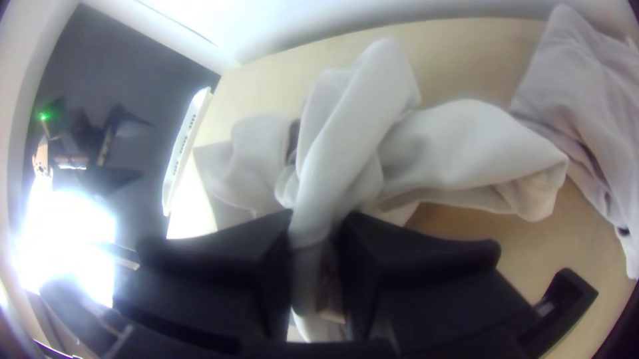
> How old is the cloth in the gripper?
Can't tell from the photo.
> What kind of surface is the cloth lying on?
It is lying on a smooth, pale tan surface.
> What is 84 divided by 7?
12
> Is the distance from the camera to the spot at pixel 291,76 smaller than the distance from the camera to the spot @ 346,146?
no
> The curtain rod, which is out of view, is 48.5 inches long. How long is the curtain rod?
48.5 inches
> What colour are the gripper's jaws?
The gripper's jaws are black.
